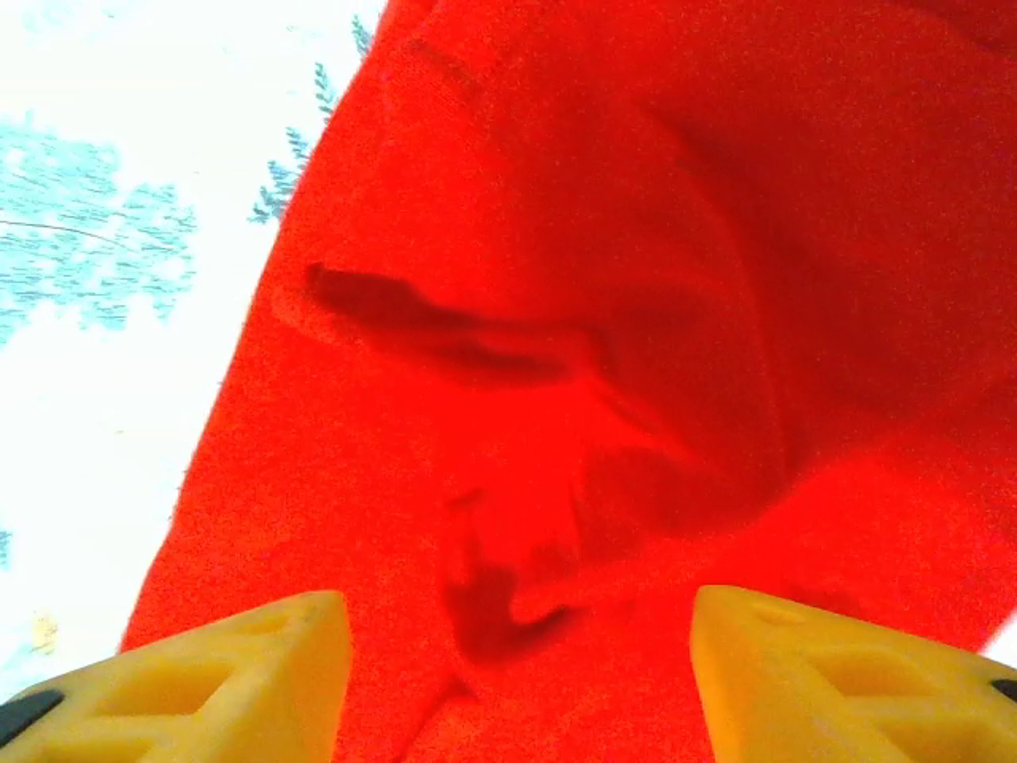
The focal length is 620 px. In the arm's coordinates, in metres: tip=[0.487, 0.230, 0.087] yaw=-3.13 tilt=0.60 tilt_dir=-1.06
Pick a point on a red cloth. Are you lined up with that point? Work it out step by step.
Red cloth: at (633, 313)
Going straight down, the gripper lands at: (594, 548)
Offset right in the image ≈ 0.011 m
Offset up in the image ≈ 0.056 m
Image right, in the arm's axes = (cos(yaw), sin(yaw)) = (cos(-3.13), sin(-3.13)) = (-1.000, -0.012)
Image up, in the arm's axes = (-sin(yaw), cos(yaw)) = (0.012, -1.000)
Move = offset right × image right + offset up × image up = 0.011 × (-1.000, -0.012) + 0.056 × (0.012, -1.000) = (-0.010, -0.056) m
Target = tip + move = (0.487, 0.230) + (-0.010, -0.056) = (0.477, 0.174) m
Length of the move = √((-0.010)² + (-0.056)²) = 0.057 m
Lined up (within 0.02 m)? 0.057 ≥ 0.02, so no
